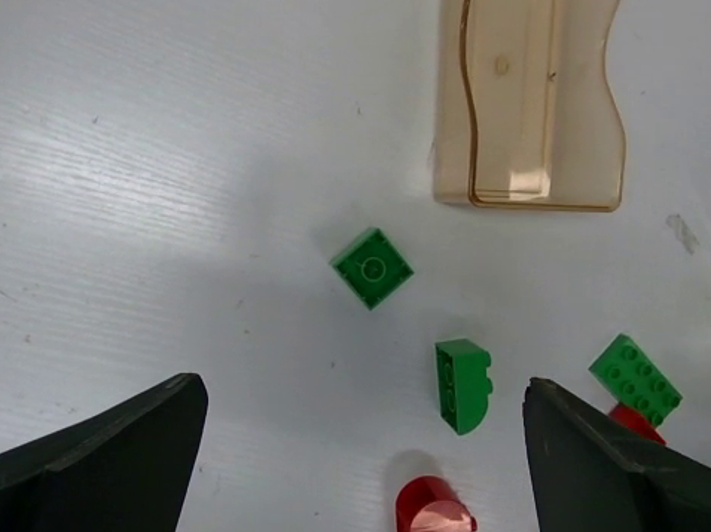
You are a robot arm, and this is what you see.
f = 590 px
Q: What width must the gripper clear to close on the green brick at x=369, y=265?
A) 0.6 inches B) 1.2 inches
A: B)
